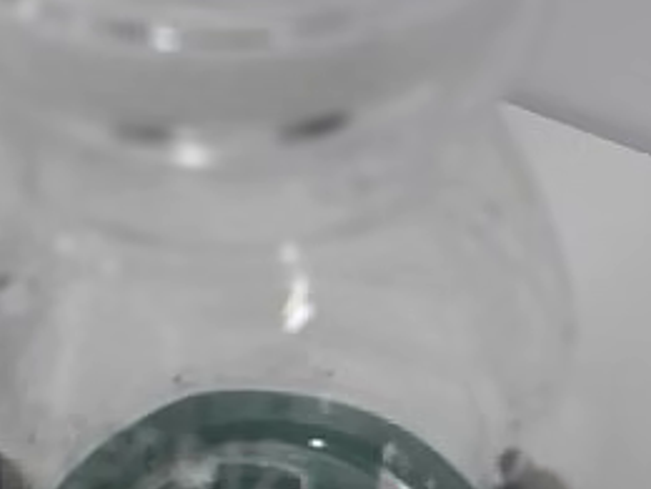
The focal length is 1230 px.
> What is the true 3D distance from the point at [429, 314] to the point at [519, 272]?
0.036 metres
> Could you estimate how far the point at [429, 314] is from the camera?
0.405 metres
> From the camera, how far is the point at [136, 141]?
0.435 metres
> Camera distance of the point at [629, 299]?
0.412 metres
